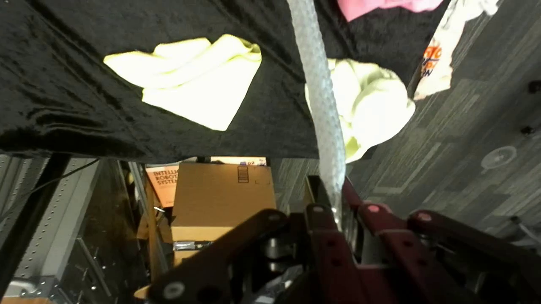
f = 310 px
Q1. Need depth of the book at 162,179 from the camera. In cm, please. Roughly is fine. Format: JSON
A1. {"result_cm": 115}

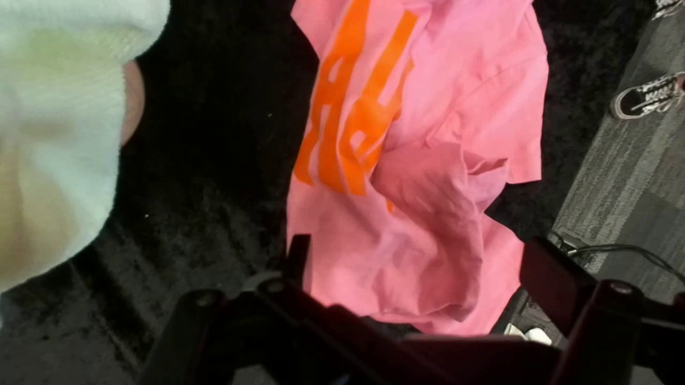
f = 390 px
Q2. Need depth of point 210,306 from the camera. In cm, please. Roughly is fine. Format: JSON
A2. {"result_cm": 10}

